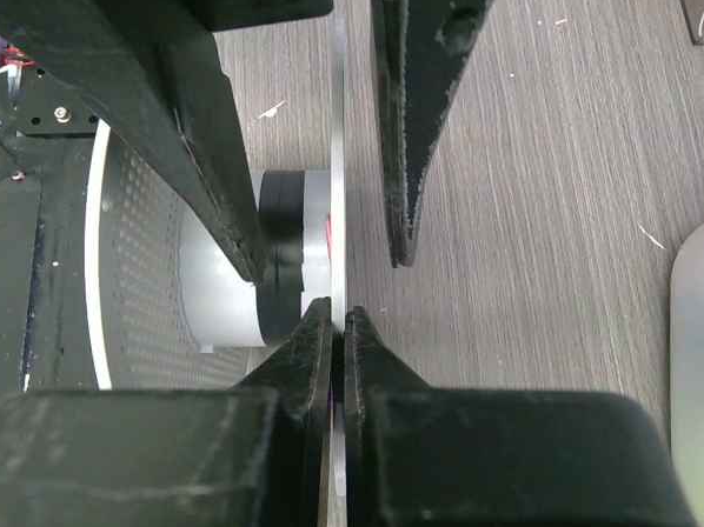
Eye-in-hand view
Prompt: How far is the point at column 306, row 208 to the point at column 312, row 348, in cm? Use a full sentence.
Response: The point at column 312, row 348 lies at a distance from the point at column 306, row 208 of about 9.7 centimetres.

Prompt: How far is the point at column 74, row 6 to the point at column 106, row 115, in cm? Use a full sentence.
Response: The point at column 106, row 115 lies at a distance from the point at column 74, row 6 of about 2.6 centimetres.

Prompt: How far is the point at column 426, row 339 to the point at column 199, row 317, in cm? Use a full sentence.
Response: The point at column 199, row 317 lies at a distance from the point at column 426, row 339 of about 17.2 centimetres.

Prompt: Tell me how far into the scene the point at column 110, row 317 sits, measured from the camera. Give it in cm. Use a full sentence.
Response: Seen from the camera, the point at column 110, row 317 lies at a depth of 13.1 centimetres.

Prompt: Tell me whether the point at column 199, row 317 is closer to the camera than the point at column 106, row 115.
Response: no

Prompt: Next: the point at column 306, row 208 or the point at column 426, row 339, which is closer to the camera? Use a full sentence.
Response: Of the point at column 306, row 208 and the point at column 426, row 339, the camera is closer to the point at column 306, row 208.

